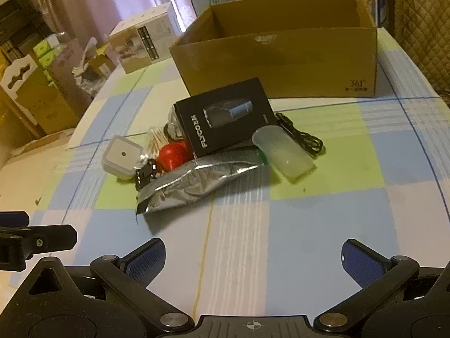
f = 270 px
Claim one: the white square container near [121, 157] is bigger than the open cardboard box near [283, 67]. Claim two: the open cardboard box near [283, 67] is bigger than the white square container near [121, 157]. Which claim is false, claim one or claim two?
=> Claim one.
If a gripper carried one of them right in front of its camera, which would leave more of the scene visible, the open cardboard box near [283, 67] or the silver foil pouch?
=> The silver foil pouch.
